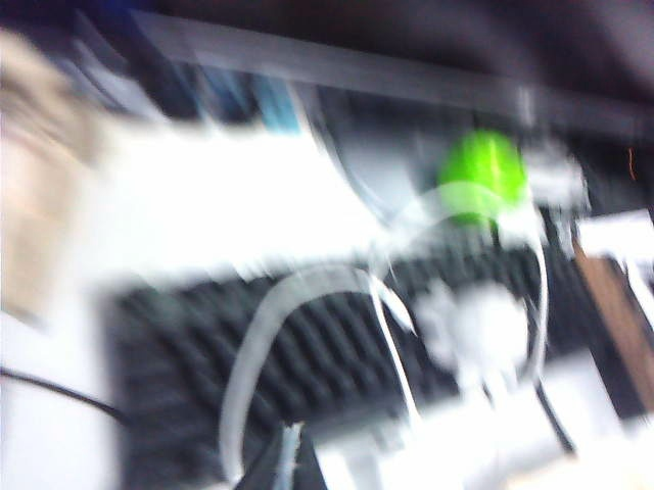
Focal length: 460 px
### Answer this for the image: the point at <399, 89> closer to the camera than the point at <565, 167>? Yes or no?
yes

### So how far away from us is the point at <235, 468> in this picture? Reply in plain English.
From the lens, the point at <235, 468> is about 25.4 centimetres away.

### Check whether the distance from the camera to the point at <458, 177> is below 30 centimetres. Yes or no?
no

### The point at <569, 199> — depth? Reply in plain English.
Looking through the camera, the point at <569, 199> is about 62.1 centimetres away.

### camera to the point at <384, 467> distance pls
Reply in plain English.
The camera sees the point at <384, 467> at a depth of 31.8 centimetres.

